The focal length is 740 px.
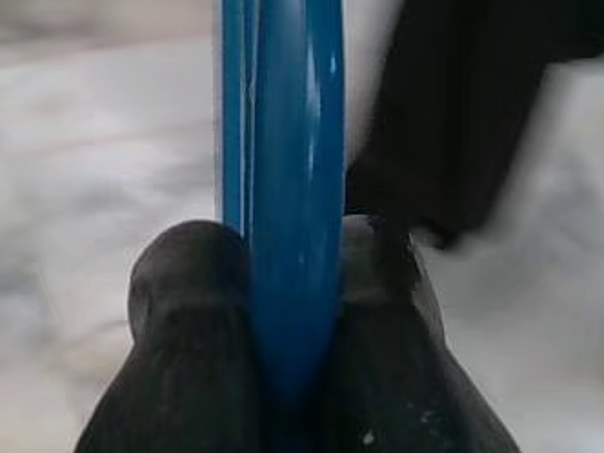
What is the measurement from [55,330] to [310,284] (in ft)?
2.502

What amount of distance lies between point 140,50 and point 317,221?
0.833m

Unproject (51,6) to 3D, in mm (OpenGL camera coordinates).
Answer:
(-307, 270, -871)

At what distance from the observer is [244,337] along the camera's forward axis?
0.221 ft

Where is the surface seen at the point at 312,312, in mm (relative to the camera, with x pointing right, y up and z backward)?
(1, -8, -69)

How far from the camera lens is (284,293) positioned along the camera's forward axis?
69 millimetres

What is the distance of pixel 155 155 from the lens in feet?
2.691

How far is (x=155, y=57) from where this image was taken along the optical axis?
85.0cm

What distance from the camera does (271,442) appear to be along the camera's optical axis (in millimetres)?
66

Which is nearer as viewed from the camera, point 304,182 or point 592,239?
point 304,182

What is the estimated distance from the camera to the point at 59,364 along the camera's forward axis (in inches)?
30.15

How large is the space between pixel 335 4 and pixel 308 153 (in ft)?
0.054

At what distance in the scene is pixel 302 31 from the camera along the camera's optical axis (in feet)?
0.236

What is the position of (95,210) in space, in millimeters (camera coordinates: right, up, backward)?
(-232, 19, -804)

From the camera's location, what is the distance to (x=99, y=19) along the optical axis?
2.838 ft

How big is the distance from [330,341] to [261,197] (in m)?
0.015

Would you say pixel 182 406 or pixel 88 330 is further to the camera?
pixel 88 330

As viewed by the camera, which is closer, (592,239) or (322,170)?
(322,170)

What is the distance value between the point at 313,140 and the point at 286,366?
0.021 meters

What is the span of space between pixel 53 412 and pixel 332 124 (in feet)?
2.498

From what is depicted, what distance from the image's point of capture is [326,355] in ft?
0.227
